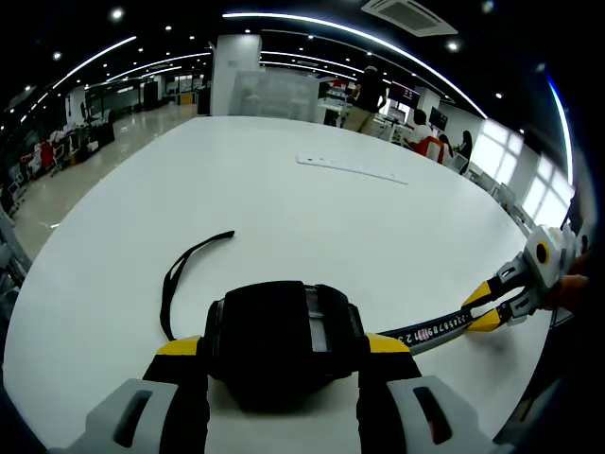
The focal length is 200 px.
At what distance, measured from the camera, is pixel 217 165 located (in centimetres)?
34.1

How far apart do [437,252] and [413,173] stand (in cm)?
38.1

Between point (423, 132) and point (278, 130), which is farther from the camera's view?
point (423, 132)

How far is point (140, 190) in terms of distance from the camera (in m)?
0.26

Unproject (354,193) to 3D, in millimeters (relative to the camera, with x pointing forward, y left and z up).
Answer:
(332, -107, 83)

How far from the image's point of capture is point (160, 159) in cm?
35.2

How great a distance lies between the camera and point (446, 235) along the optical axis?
0.29 meters

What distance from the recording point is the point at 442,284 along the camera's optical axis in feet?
0.68

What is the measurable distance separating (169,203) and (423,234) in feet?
1.30

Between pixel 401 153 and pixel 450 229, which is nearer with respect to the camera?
pixel 450 229

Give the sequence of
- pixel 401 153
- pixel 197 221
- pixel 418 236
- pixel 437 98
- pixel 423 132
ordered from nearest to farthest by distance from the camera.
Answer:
pixel 197 221, pixel 418 236, pixel 401 153, pixel 423 132, pixel 437 98

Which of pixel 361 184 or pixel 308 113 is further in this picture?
pixel 308 113

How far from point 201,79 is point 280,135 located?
17.081ft

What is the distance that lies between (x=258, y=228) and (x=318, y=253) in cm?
7.5

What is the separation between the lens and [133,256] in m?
0.17

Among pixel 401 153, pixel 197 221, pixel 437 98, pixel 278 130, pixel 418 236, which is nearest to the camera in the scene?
pixel 197 221

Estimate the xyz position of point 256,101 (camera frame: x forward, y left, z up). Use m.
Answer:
(0.865, 0.192, 0.736)

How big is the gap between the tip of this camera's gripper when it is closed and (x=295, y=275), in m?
0.08

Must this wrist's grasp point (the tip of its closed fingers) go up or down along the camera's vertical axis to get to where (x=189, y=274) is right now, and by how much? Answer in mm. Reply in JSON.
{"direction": "up", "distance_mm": 26}

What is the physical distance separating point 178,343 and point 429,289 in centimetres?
25.3

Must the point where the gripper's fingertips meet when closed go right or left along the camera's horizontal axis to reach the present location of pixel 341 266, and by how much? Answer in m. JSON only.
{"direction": "right", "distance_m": 0.048}

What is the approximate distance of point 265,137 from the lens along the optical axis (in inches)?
20.13

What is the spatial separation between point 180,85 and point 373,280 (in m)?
6.12

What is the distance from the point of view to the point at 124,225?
201 millimetres

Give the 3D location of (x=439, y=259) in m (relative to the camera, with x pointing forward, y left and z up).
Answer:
(0.240, -0.217, -0.028)

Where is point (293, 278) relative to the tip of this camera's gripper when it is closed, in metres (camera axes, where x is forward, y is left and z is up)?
(0.073, 0.003, 0.023)

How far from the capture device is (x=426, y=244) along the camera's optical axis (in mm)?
261
